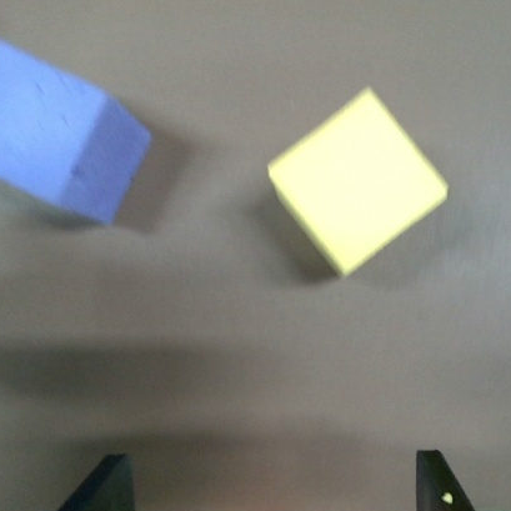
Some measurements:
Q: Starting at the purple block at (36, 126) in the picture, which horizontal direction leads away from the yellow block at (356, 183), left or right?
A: Left
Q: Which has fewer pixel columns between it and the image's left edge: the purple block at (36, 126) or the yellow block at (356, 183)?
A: The purple block
